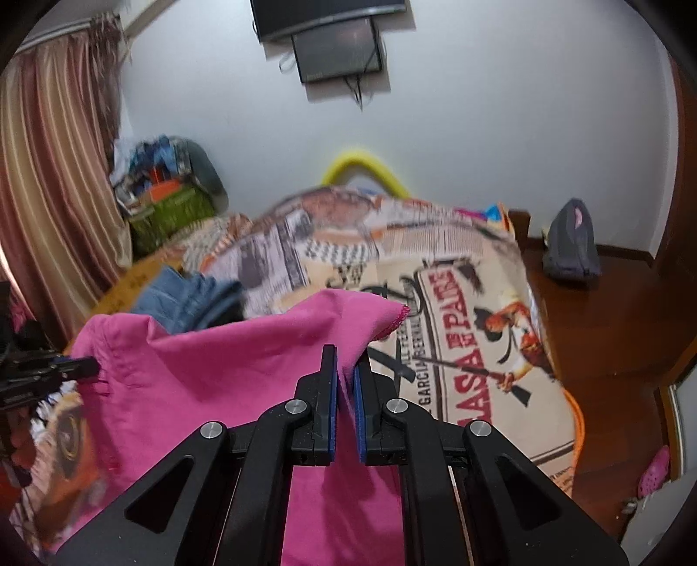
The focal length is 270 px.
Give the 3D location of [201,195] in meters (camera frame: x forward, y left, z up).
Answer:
(1.503, 0.900, 0.605)

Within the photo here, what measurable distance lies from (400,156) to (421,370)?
1196 mm

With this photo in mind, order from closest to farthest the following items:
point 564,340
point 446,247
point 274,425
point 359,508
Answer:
point 274,425 → point 359,508 → point 446,247 → point 564,340

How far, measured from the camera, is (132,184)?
1277 mm

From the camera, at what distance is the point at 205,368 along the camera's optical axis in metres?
0.157

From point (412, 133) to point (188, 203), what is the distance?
1327 millimetres

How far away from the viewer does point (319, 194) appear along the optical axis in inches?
26.50

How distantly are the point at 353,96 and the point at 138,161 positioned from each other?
1.398 m

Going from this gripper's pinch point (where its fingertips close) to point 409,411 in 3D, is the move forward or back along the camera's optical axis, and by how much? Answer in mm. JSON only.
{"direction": "back", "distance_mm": 53}

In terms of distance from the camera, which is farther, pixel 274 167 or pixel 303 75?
pixel 274 167

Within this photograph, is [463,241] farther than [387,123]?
No

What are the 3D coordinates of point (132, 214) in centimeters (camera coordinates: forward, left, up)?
(127.1, 130.5, 46.7)

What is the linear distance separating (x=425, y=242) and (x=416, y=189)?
0.953 metres

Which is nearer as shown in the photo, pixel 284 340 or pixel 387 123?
pixel 284 340

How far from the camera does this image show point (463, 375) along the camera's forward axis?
0.858ft

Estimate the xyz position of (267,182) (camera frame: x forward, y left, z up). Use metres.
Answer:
(1.460, 0.429, 0.624)

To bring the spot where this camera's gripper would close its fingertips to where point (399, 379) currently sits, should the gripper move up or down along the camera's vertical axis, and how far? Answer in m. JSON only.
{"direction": "down", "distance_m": 0.061}

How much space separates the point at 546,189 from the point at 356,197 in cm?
114.1

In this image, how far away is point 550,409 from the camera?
0.215 metres

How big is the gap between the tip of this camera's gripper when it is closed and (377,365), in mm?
170

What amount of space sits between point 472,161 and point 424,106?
35.1 centimetres

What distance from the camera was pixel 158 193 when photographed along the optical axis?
1217 mm

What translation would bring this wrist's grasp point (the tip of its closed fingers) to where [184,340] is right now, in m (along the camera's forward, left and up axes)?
(0.025, 0.104, 0.003)

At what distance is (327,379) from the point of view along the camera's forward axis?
8.9cm

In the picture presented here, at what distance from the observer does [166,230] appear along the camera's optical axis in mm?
1308

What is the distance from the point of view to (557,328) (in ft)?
2.750

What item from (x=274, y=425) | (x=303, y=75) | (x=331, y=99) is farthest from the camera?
(x=331, y=99)
